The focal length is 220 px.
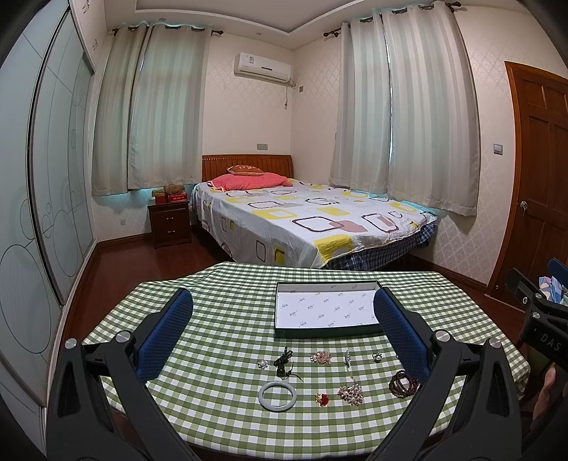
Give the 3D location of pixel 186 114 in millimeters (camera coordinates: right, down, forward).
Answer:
(-1150, -1357, 2134)

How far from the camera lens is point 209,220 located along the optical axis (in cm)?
196.1

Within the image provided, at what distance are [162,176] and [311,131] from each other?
202.9cm

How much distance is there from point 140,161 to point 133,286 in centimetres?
138.2

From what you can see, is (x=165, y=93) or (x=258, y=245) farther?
(x=165, y=93)

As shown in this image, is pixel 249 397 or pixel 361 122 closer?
pixel 249 397

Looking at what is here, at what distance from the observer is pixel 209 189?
2202 mm

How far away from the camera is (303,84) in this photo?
2.736m

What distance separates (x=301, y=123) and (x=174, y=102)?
70.73 inches

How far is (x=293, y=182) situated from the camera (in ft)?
9.749

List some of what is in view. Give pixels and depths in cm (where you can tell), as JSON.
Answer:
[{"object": "nightstand", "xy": [169, 223], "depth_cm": 211.7}, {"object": "bed", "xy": [302, 220], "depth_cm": 117.6}, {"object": "pearl cluster brooch", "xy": [350, 394], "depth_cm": 30.6}, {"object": "dark red bead bracelet", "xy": [403, 383]}, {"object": "pale jade bangle", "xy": [277, 395]}, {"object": "table", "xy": [227, 319], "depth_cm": 52.9}]

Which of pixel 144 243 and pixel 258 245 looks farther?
pixel 144 243

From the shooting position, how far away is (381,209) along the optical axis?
5.140 feet

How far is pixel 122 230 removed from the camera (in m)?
2.095

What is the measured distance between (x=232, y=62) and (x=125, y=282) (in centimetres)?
291.8

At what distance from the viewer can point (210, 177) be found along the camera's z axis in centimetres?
254.9

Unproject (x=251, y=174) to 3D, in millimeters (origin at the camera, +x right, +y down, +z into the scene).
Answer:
(-380, -644, 2494)

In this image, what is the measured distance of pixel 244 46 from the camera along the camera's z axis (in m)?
2.284
